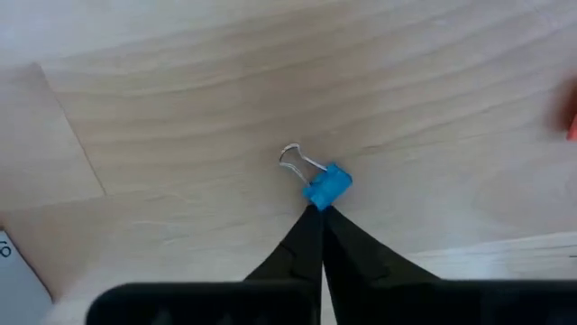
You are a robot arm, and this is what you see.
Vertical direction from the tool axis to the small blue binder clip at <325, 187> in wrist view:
Up.
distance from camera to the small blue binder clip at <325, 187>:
3.8 in.
